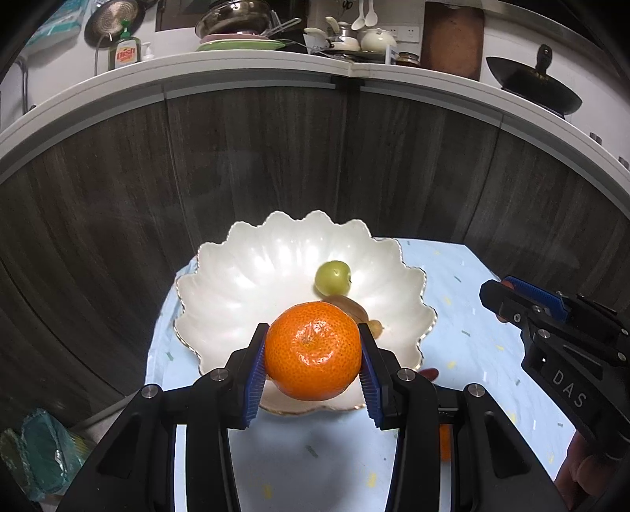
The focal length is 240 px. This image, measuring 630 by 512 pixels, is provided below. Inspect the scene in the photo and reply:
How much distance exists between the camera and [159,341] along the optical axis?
246 millimetres

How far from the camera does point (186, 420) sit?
61 mm

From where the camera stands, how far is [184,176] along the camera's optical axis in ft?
1.20

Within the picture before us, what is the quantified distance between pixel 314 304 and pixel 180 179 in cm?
39.0

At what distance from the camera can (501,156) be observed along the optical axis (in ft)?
1.05

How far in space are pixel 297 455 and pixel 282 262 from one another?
0.25 m

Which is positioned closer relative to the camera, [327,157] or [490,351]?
[490,351]

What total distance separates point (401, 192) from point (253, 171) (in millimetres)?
346

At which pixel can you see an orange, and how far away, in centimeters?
(312,350), 8.8 centimeters

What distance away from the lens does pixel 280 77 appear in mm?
371

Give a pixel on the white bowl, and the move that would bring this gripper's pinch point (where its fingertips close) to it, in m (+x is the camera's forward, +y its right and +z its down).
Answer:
[244, 284], offset (0.186, -0.090, -0.013)

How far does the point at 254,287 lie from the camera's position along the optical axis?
323mm

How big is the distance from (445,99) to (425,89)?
49 millimetres

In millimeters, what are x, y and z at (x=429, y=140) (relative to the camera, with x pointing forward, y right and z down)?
(422, 251, -271)

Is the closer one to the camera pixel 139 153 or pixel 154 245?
pixel 139 153

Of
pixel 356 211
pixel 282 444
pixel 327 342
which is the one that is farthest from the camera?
pixel 356 211

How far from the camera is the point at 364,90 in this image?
18.27 inches

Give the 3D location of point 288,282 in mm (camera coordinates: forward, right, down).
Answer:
(338, -34, 20)

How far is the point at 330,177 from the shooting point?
2.105 feet
